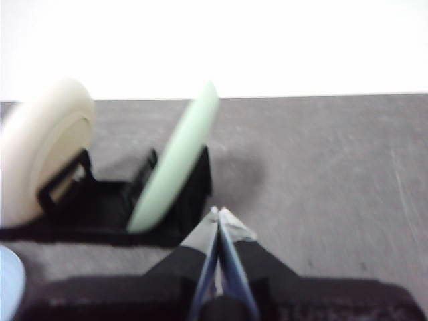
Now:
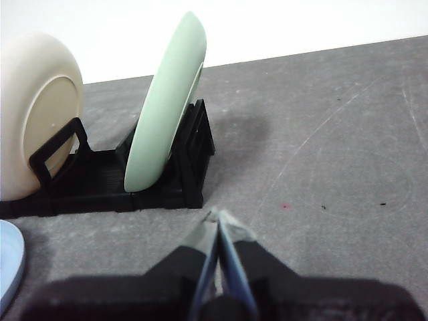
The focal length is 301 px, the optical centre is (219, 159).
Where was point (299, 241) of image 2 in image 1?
hidden
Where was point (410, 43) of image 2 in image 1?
[403, 99]
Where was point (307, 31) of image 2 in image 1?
[308, 77]
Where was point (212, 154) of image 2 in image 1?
[210, 194]
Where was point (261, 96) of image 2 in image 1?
[260, 138]
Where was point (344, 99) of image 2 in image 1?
[337, 152]
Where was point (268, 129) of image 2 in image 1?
[264, 174]
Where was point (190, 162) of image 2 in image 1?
[189, 209]
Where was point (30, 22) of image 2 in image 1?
[44, 39]
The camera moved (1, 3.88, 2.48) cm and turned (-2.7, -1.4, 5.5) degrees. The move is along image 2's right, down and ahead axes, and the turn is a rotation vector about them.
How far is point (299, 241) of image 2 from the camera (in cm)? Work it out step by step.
Match in image 1: hidden, so can't triangulate
Estimated depth: about 26.6 cm
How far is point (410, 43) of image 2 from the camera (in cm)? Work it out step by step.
Match in image 1: (403, 99)
Lens distortion: small
Without the rotation = (403, 99) rotated by (2.7, 1.4, -5.5) degrees = (408, 65)
Disparity in y = 65 - 43 = 22 px
Pixels from centre = 65 - 159 = -94 px
Depth = (focal length * move down - pixels from centre * move ahead) / disparity = (301 * 3.88 - (-94) * 2.48) / 22 = (1167.88 - (-233.12)) / 22 = 1401 / 22 = 63.7 cm
